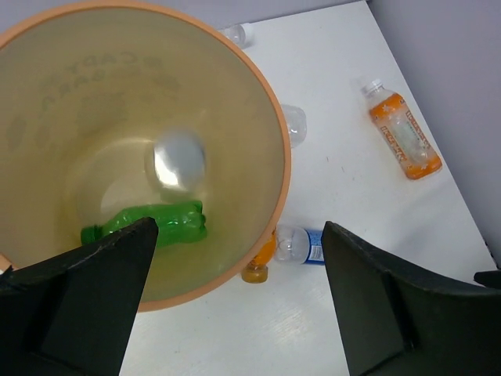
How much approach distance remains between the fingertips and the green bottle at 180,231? 10.6 centimetres in the pointing direction.
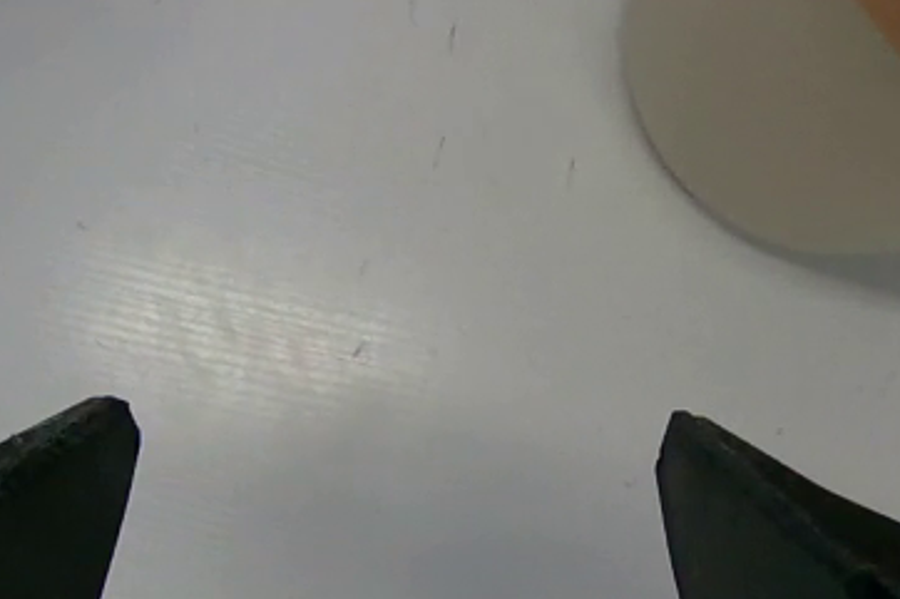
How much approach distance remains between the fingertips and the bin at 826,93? 15.6 centimetres in the pointing direction.
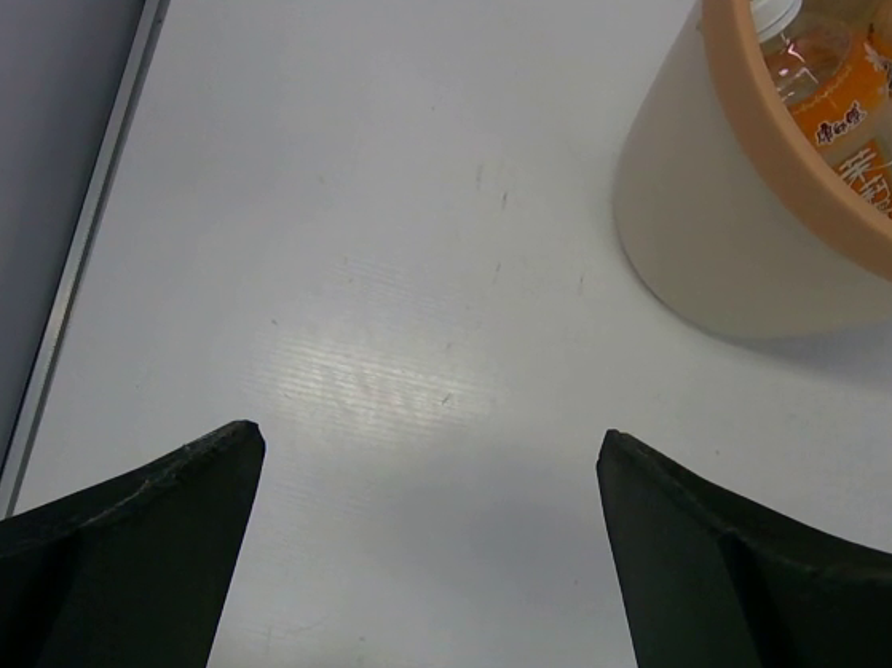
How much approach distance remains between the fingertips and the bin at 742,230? 15.0 centimetres in the pointing direction.
